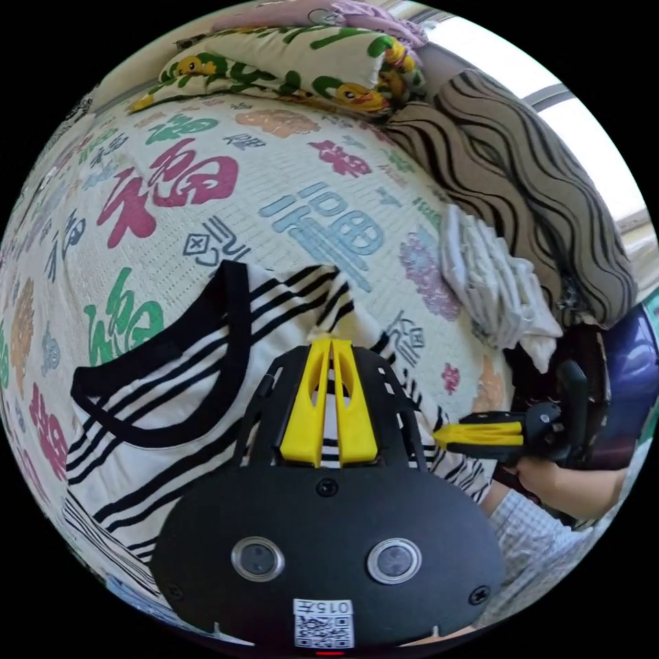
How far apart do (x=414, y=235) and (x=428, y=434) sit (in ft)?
1.253

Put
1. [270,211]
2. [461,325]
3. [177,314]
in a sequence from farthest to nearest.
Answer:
[461,325] > [270,211] > [177,314]

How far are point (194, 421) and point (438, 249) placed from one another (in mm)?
533

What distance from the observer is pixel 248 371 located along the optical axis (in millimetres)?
178

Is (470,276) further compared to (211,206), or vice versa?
(470,276)

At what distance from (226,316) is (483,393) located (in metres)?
0.528

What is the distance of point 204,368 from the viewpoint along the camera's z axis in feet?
0.539

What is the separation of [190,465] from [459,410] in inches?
17.18

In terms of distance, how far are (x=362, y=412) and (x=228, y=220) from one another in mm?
270

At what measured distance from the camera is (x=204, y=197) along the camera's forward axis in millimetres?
195

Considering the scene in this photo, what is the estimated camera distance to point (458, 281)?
34.3cm

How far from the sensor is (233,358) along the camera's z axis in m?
0.173

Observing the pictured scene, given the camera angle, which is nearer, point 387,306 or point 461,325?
point 387,306

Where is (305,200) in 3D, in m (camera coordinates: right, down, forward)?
(-0.042, -0.216, 0.260)

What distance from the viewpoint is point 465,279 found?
1.131ft

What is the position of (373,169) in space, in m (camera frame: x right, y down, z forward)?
(0.104, -0.416, 0.366)

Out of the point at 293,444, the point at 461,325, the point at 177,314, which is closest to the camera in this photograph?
the point at 293,444

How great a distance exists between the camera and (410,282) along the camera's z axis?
1.026ft

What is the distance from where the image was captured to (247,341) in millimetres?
181

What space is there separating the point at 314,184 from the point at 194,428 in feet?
1.296

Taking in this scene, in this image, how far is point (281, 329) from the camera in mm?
196

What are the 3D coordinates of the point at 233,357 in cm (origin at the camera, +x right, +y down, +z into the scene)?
(-9.6, 2.0, 17.4)

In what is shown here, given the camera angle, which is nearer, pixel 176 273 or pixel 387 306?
pixel 176 273
